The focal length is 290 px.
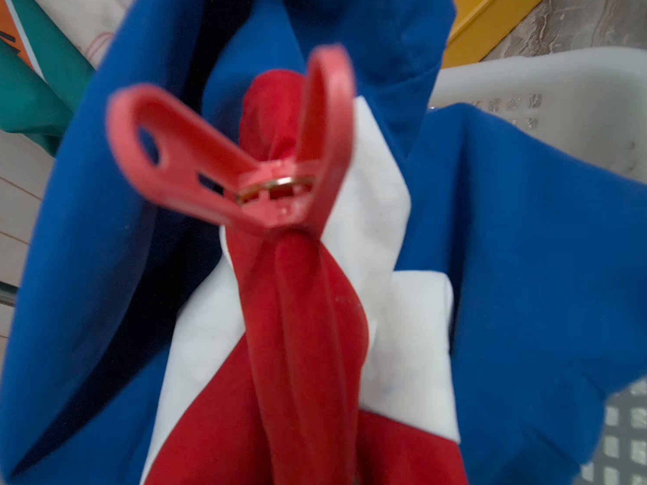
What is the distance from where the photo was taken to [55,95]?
18.7 centimetres

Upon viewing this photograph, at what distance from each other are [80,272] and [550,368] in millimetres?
129

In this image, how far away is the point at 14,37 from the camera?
16.5 cm

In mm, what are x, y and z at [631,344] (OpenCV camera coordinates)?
(85, 26, 82)

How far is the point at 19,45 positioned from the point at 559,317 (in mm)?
286

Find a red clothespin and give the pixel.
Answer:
(248, 168)

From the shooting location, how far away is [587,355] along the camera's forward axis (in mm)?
83

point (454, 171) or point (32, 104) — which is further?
point (32, 104)

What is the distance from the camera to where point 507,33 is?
33.8cm

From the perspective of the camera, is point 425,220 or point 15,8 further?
point 15,8

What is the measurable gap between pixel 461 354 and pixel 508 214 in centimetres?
4.9

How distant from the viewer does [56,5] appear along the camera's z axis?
0.556 ft

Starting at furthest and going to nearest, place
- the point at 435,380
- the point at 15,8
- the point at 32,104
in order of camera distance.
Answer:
1. the point at 32,104
2. the point at 15,8
3. the point at 435,380

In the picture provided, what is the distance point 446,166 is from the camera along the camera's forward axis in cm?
12.9

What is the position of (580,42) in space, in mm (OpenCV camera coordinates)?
(242, -177, 291)

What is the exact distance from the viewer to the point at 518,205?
0.11 meters

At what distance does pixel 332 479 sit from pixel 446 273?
3.00 inches

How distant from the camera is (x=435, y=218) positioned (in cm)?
12.2
